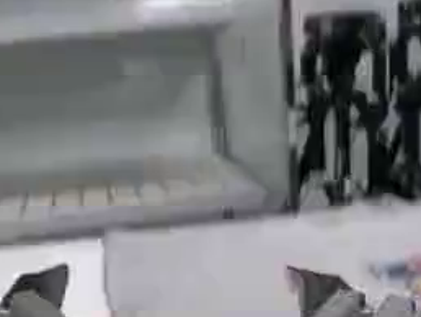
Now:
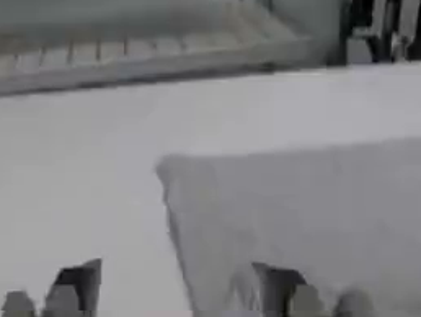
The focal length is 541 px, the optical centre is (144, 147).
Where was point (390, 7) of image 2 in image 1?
[340, 153]
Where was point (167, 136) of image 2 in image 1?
[106, 295]
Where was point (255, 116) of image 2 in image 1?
[201, 271]
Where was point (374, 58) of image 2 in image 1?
[331, 201]
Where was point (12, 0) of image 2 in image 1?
out of view
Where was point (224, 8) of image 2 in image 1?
[181, 158]
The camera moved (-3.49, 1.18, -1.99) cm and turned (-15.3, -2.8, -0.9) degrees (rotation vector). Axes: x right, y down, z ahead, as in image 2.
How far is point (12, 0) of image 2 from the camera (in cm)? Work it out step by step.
Match in image 1: out of view, so can't triangulate
Depth ~ 133.2 cm
